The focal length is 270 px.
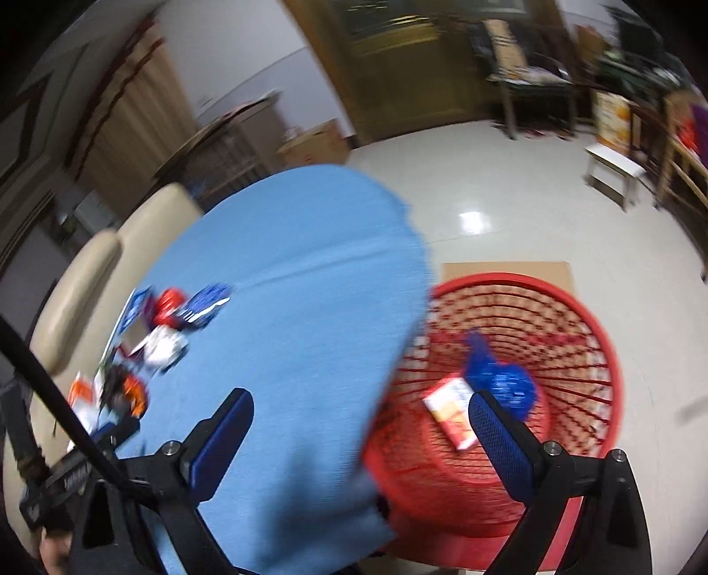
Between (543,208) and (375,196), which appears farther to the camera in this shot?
(543,208)

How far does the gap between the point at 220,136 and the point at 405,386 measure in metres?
2.203

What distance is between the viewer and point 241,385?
23.5 cm

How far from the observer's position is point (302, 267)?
0.304 metres

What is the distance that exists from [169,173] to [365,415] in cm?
272.3

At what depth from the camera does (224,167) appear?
71.30 inches

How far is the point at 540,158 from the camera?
47.47 inches

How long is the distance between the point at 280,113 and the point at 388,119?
1000 mm

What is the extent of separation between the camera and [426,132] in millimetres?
1967

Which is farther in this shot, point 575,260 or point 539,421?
point 575,260

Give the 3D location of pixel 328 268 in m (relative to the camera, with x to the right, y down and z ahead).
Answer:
(-0.030, -0.046, 0.283)

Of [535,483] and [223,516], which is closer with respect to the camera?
[535,483]

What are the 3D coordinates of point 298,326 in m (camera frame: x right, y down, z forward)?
(-0.055, 0.013, 0.249)

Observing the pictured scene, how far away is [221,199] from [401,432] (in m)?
2.502

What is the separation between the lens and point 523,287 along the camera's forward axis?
23.6cm

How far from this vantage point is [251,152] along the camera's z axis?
170.8 centimetres

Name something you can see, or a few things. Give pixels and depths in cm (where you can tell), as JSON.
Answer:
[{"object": "red-and-white medicine box", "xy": [451, 406], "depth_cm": 27.6}, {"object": "red mesh basket", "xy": [531, 283]}, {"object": "white stool", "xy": [615, 168]}, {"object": "blue bag", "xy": [500, 380], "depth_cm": 25.8}]

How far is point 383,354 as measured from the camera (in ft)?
0.662
